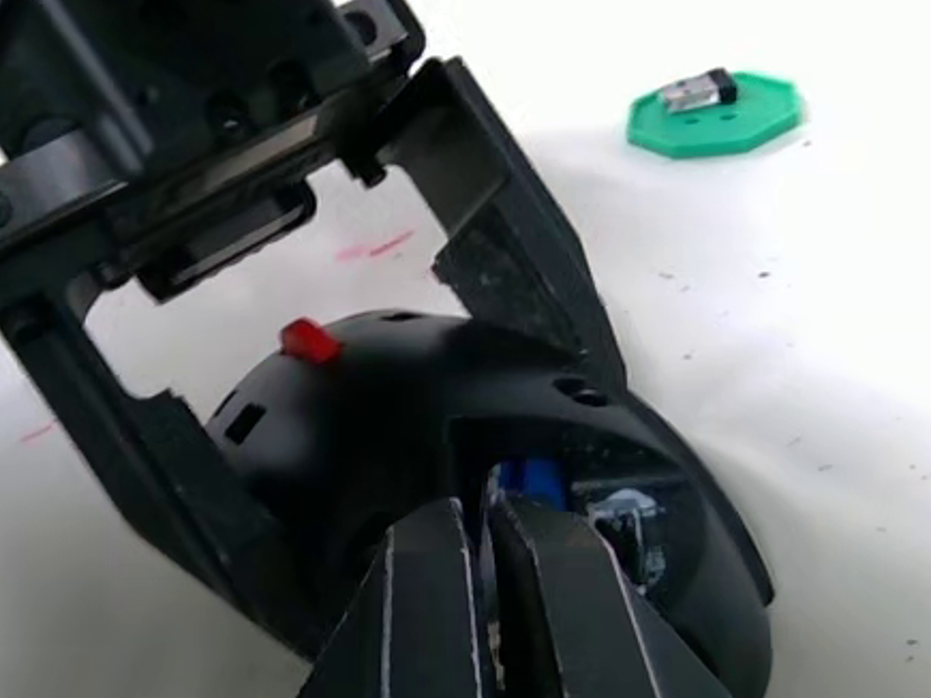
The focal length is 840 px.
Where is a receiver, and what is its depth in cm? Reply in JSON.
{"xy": [696, 90], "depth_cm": 22.6}
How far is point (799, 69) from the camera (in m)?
0.237
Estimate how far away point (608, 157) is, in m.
0.228
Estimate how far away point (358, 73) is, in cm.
12.0
